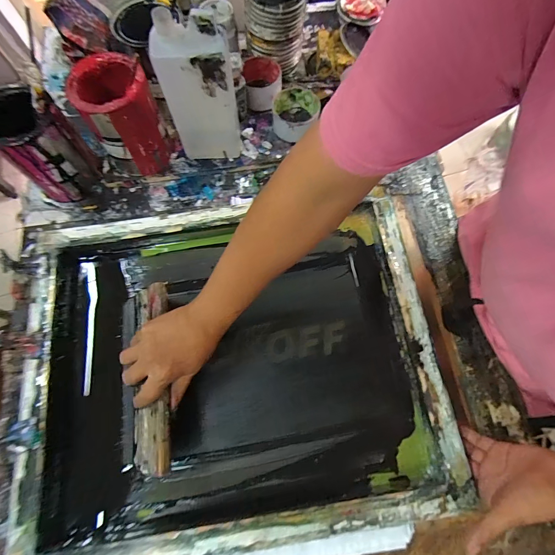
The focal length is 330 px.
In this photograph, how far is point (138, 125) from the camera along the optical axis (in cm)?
48.4

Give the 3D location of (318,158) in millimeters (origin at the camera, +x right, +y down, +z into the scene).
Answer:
(37, -107, 294)

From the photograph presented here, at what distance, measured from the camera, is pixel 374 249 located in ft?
1.757

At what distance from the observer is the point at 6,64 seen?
1.663 m

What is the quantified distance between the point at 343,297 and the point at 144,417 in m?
0.328

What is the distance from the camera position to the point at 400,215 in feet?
1.872

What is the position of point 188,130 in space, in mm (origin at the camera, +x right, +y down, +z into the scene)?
(-140, -233, 514)

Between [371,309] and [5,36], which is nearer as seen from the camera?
[371,309]

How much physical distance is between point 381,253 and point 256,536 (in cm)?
41.8

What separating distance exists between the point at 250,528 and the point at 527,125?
0.467 metres

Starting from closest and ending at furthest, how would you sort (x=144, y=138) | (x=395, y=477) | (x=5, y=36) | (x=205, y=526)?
1. (x=205, y=526)
2. (x=395, y=477)
3. (x=144, y=138)
4. (x=5, y=36)

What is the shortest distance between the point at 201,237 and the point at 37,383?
0.308 m

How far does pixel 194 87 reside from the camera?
44.3 cm

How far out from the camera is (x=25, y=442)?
412 mm

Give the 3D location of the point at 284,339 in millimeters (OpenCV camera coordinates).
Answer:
(10, 93, 491)

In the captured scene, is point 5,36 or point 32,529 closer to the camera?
point 32,529

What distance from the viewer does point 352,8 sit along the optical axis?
71.3 centimetres

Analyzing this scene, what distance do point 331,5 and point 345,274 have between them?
2.062 ft

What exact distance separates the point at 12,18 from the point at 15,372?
1.959m

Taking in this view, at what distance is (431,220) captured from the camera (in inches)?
22.29

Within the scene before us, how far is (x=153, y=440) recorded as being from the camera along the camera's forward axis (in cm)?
39.3

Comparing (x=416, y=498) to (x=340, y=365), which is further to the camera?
(x=340, y=365)

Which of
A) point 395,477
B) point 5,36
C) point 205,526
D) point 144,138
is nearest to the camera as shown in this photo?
point 205,526
